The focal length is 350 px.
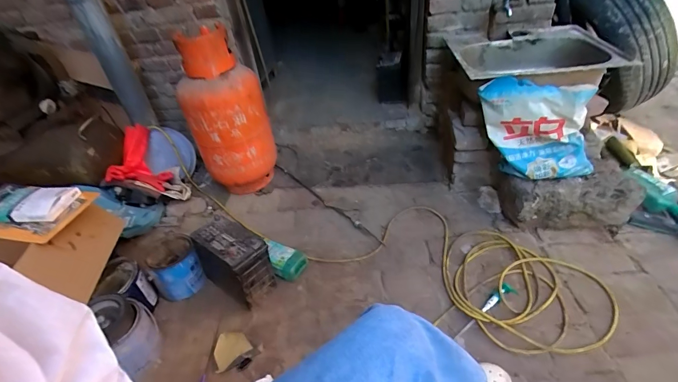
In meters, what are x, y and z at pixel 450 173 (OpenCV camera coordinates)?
(0.443, -0.068, 1.382)

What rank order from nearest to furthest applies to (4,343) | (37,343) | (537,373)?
(4,343), (37,343), (537,373)

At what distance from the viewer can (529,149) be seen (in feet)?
3.586

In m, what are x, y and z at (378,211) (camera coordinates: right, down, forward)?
(0.152, 0.080, 1.350)

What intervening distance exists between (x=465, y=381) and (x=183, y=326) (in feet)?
2.722

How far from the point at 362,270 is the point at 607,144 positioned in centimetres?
109.3

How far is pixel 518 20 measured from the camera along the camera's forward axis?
49.40 inches

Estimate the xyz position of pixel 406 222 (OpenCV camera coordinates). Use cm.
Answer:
(24.5, 11.5, 125.8)

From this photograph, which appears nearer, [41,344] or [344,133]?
[41,344]

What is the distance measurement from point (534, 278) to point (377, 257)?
0.478m

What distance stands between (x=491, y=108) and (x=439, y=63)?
1.357ft

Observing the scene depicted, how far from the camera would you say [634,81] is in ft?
4.304

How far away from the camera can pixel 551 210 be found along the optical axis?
1.103 metres

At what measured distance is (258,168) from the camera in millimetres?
1438

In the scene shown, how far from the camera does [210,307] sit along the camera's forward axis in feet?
3.653

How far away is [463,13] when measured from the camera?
1.283m

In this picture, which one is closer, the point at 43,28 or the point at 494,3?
the point at 494,3

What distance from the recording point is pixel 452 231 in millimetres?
1217

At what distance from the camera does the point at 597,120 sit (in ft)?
5.010

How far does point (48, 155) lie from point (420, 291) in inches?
58.47

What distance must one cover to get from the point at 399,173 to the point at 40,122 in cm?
145.5

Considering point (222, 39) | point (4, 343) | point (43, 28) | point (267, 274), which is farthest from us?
point (43, 28)

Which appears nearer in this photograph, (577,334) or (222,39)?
(577,334)
